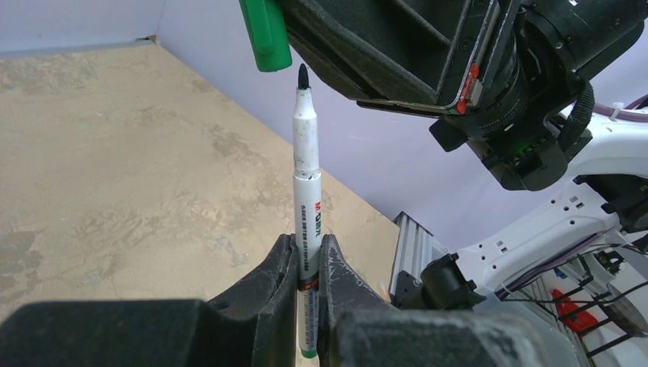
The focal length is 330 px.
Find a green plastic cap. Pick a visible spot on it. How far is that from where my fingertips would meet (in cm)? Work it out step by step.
Where the fingertips would meet: pixel (312, 240), depth ≈ 14.8 cm
Green plastic cap: pixel (268, 15), depth ≈ 9.1 cm
Forward = object depth - fingertip depth = 9.1 - 14.8 = -5.7 cm
Right of the fingertips ≈ -0.9 cm
Down from the fingertips ≈ -7.1 cm
Straight-line distance = sqrt(forward^2 + right^2 + down^2) = sqrt((-5.7)^2 + (-0.9)^2 + (-7.1)^2) = 9.1 cm
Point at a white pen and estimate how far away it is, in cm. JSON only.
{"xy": [306, 175], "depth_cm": 11.0}
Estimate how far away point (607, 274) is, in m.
1.177
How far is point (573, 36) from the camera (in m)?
0.179
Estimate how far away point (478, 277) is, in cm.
46.1
